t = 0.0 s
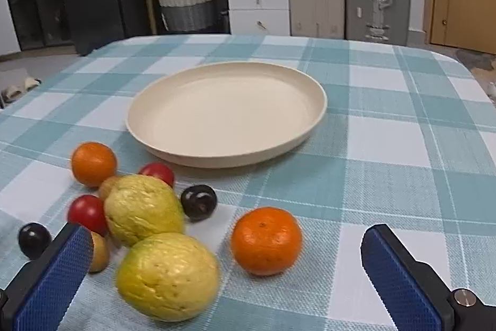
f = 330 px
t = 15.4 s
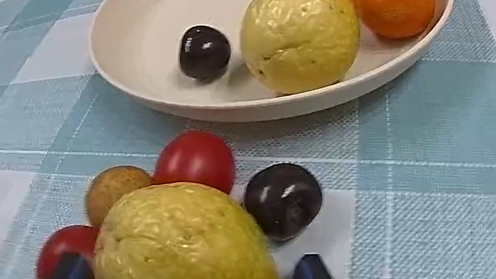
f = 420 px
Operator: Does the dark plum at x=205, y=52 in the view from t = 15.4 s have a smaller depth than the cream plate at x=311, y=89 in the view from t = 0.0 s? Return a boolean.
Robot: true
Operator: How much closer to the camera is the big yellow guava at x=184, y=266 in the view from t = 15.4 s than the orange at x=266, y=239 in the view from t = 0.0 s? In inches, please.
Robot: 2.8
